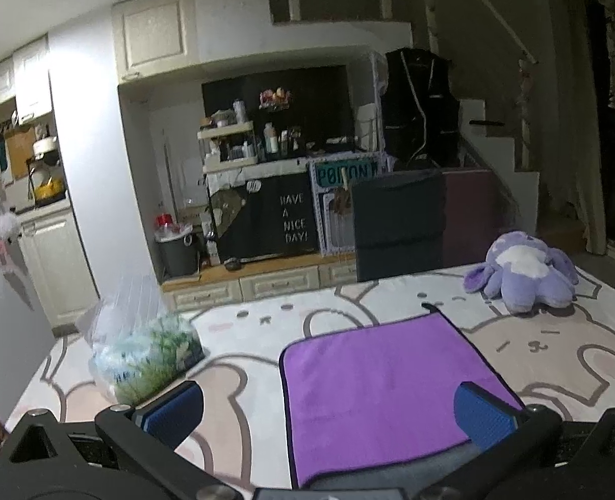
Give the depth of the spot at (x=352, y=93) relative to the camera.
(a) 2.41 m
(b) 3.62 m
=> a
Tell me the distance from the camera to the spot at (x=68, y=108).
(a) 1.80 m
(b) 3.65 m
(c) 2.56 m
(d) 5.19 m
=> a
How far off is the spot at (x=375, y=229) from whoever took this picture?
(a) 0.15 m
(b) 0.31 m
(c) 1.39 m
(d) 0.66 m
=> c
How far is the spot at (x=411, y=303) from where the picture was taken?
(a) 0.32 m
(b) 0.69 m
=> b
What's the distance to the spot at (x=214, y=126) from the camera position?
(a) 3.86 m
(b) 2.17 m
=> b
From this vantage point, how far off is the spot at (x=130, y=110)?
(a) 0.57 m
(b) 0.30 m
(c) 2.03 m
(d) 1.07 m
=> c
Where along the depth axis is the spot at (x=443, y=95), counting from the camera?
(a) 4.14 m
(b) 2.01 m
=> b
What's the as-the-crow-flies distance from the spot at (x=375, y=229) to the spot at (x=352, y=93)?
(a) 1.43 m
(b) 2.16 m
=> a
